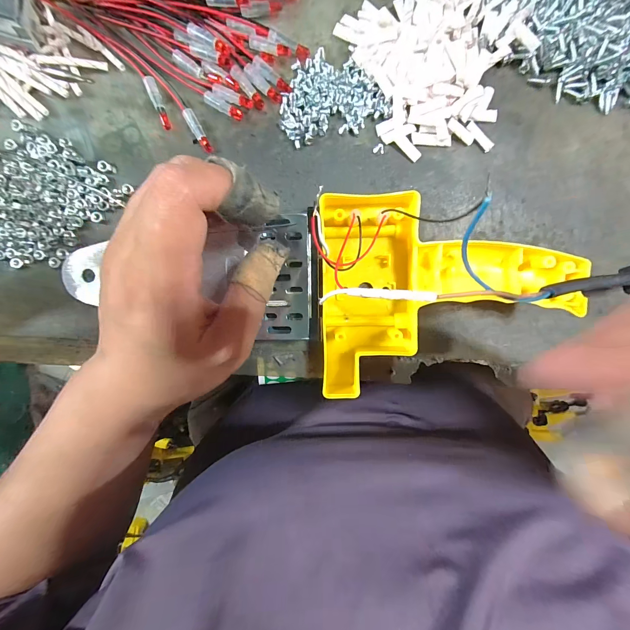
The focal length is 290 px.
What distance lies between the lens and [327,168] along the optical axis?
194mm

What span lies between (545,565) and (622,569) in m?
0.036

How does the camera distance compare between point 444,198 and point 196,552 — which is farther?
point 444,198

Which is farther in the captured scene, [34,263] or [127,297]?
[34,263]

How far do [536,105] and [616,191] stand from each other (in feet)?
0.271

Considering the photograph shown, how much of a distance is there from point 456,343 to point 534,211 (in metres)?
0.105

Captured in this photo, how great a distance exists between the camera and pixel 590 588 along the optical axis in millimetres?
117

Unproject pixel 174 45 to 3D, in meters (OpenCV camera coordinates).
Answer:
(-0.087, -0.167, 0.181)

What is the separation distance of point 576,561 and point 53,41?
385 mm

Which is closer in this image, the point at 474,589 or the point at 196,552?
the point at 474,589

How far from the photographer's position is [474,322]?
0.209 m

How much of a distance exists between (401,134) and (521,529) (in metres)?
0.224

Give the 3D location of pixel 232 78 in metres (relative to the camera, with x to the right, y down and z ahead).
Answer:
(-0.051, -0.147, 0.182)

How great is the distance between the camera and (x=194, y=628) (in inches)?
4.48

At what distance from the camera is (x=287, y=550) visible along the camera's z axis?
13.0cm

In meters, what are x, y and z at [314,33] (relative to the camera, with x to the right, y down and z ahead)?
(0.000, -0.180, 0.188)

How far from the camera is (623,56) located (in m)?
0.182

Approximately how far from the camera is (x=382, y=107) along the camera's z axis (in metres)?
0.188

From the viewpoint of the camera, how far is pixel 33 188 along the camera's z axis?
18.2 cm

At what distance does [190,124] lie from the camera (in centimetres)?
18.5

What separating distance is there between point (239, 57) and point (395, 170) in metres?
0.118
